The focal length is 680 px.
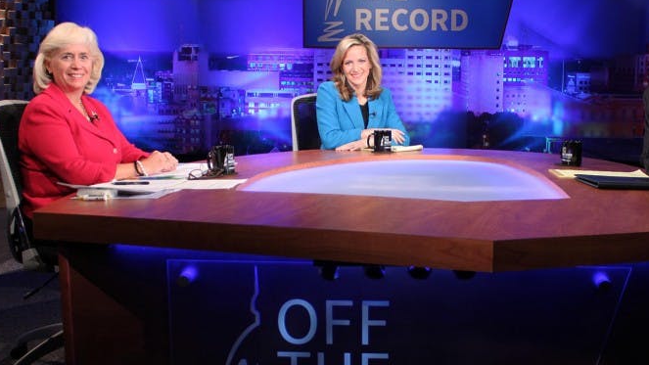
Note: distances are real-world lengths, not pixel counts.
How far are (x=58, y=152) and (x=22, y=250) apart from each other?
1.21 feet

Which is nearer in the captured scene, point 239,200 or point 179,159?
point 239,200

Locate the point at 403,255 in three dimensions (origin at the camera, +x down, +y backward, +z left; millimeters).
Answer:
(139, -1281, -151)

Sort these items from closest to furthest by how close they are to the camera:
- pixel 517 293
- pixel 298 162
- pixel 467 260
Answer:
pixel 467 260 → pixel 517 293 → pixel 298 162

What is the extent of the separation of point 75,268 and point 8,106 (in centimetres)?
107

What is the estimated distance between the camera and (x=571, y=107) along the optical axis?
5.60 metres

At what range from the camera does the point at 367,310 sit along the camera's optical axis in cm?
153

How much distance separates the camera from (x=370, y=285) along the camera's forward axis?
1.52m

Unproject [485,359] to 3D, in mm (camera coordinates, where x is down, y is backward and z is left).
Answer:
(398, -1508, -361)

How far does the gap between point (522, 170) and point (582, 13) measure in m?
3.44

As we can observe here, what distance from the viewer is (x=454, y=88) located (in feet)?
18.5

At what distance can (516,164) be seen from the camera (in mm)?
2666

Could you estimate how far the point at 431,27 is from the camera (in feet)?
16.9

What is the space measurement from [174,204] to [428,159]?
154 centimetres

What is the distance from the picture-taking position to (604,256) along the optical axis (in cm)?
128

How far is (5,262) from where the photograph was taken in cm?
413

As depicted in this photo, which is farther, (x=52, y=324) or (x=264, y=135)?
(x=264, y=135)

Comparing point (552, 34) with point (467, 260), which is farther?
point (552, 34)

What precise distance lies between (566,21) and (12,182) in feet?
14.9

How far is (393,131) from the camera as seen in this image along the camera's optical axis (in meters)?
3.42

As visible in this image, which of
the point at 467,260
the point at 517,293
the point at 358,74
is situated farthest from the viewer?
the point at 358,74

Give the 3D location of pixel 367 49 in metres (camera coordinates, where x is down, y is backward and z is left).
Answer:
(-0.71, -3.62, -0.23)

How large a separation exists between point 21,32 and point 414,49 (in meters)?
3.22
